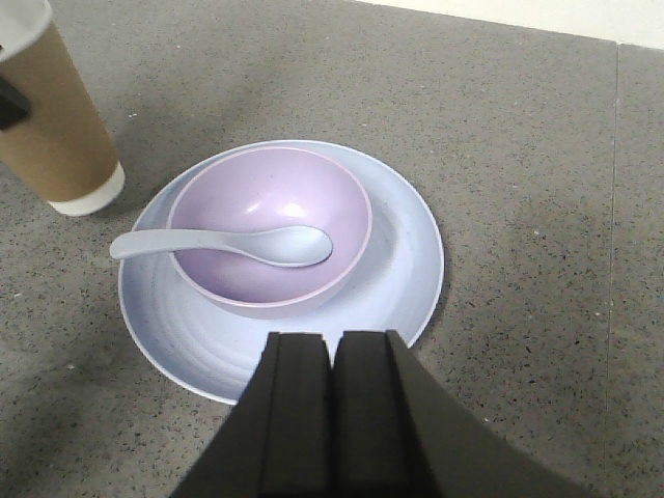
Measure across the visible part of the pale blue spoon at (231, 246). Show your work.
Actual size ~ 15.0 cm
Endpoints: (110, 246), (332, 246)
Size in pixels = 332 - 110 = 222 px
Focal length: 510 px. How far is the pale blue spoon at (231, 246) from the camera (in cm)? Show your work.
Distance from the camera = focal length * actual size / size in pixels = 510 * 15.0 / 222 = 34.5 cm
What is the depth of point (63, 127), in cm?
31.5
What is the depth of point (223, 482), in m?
0.07
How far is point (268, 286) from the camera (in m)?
0.36
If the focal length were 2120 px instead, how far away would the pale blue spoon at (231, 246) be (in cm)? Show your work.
Distance from the camera = focal length * actual size / size in pixels = 2120 * 15.0 / 222 = 143.2 cm
